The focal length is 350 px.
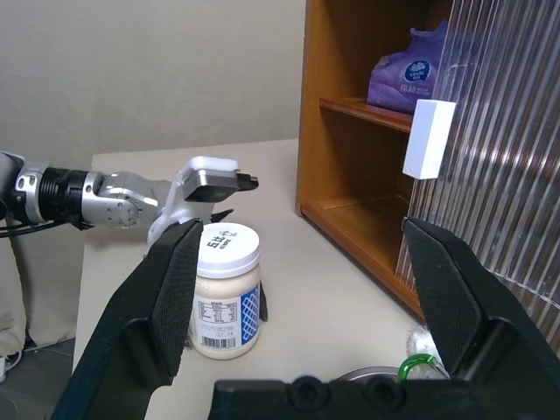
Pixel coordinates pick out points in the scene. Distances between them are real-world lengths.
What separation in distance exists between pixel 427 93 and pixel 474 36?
9.8cm

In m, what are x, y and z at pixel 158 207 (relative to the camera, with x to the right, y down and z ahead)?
(-0.118, -0.002, 0.353)

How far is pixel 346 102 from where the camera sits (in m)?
0.387

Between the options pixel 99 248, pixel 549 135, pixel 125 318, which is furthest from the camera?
pixel 99 248

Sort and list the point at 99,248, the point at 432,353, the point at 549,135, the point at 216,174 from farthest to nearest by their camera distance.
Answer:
the point at 99,248
the point at 216,174
the point at 549,135
the point at 432,353

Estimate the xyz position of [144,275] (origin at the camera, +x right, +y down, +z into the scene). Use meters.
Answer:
(-0.029, 0.015, 0.077)

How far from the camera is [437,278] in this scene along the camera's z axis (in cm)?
8.6

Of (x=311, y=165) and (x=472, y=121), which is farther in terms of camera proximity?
(x=311, y=165)

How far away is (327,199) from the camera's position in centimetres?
47.6

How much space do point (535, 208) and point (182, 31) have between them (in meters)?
0.910

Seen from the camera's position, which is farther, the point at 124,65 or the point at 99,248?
the point at 124,65

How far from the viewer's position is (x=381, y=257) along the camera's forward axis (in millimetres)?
361

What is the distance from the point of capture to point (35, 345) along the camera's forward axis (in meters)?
1.098

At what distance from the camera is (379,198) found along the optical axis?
0.505 meters

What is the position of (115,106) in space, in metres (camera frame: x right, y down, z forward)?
(-0.423, -0.274, 0.911)

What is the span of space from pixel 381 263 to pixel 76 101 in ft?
2.872

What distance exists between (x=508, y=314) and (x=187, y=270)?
75 millimetres

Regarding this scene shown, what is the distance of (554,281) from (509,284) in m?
0.028

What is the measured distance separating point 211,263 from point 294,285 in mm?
142

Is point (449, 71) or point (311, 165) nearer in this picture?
point (449, 71)

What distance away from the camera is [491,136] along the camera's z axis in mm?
230

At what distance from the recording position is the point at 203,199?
30.3 cm

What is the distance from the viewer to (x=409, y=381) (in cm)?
6.1
